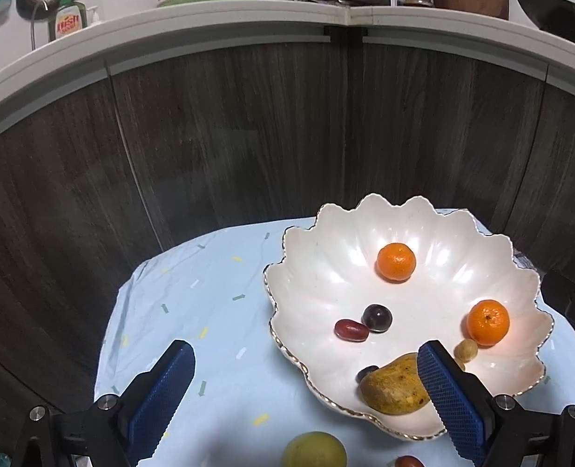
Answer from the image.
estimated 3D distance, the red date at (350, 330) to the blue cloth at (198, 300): 17.6 cm.
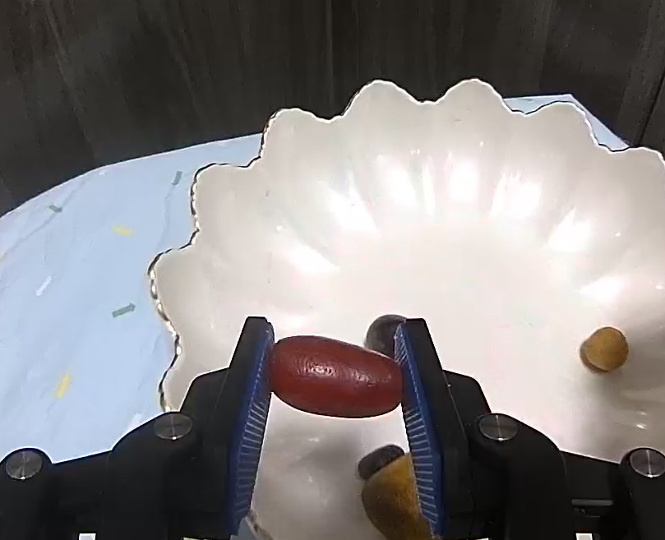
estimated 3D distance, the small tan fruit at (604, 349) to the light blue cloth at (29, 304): 32.5 cm.
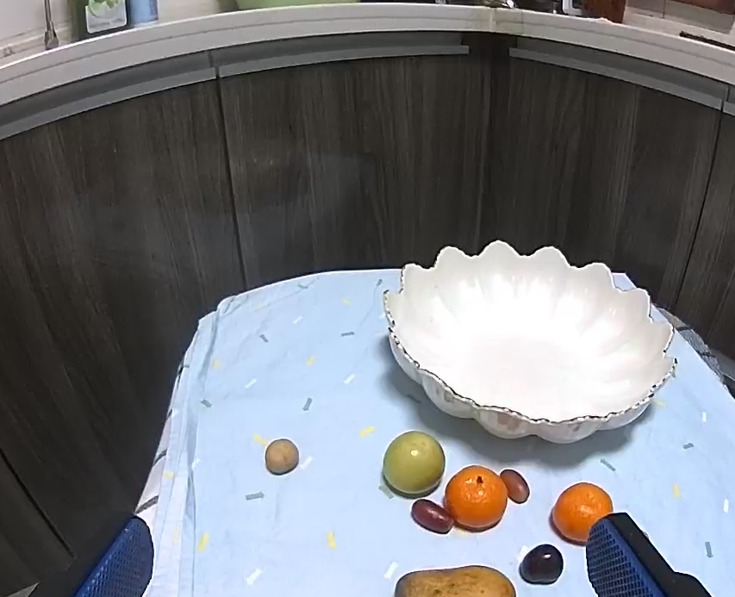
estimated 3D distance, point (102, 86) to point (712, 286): 75.2 cm.
